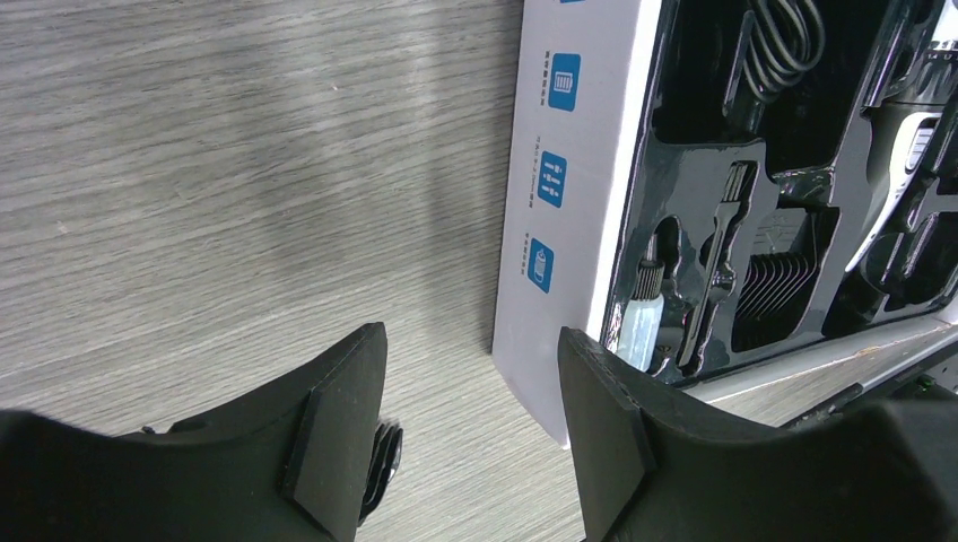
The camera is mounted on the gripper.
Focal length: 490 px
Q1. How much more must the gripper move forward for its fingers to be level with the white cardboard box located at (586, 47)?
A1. 1.8 inches more.

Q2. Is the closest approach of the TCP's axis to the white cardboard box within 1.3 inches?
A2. No.

